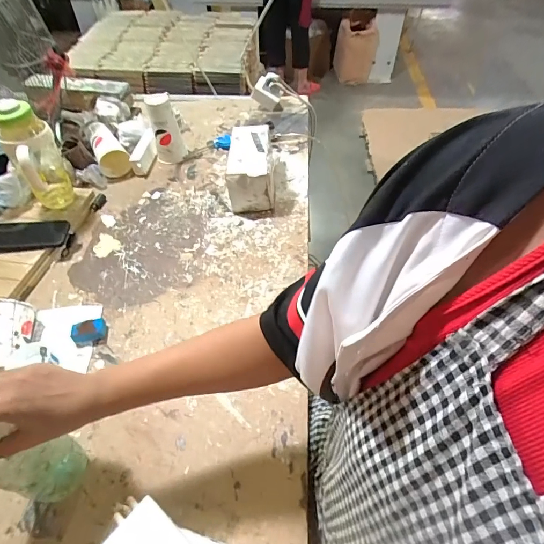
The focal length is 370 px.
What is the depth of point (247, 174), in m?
0.88
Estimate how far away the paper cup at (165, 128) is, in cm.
102.9
